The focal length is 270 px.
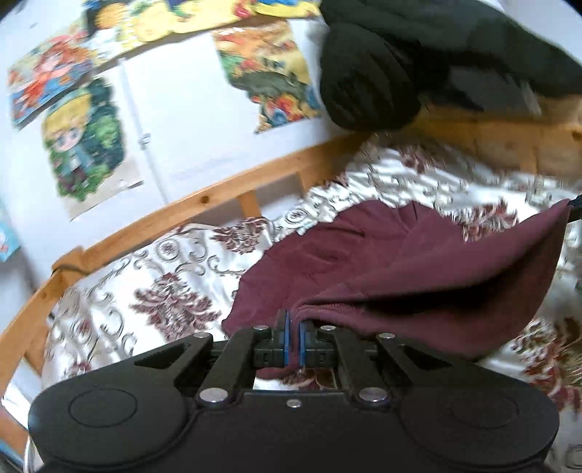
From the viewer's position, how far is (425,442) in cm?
4.1

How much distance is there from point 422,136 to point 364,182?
25.4 cm

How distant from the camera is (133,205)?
0.652 metres

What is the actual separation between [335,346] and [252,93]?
78.9 cm

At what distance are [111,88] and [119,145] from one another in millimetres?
180

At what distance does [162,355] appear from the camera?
0.075 m

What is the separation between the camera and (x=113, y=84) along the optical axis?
523 millimetres

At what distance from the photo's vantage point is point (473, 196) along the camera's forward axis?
1.602ft

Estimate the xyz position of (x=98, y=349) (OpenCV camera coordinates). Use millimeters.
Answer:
(-314, 157, 328)

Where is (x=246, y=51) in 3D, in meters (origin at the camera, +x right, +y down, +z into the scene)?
(-0.143, -0.593, 0.640)

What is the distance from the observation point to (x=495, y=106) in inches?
16.35

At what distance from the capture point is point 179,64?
58.3 centimetres

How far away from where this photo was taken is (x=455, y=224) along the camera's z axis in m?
0.467

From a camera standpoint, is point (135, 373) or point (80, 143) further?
point (80, 143)

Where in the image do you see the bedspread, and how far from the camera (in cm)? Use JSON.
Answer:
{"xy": [153, 291], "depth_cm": 47.9}

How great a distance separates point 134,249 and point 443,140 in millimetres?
899

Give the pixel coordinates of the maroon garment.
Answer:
(418, 277)

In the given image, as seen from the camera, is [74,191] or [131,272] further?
[74,191]

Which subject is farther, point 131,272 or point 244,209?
point 244,209
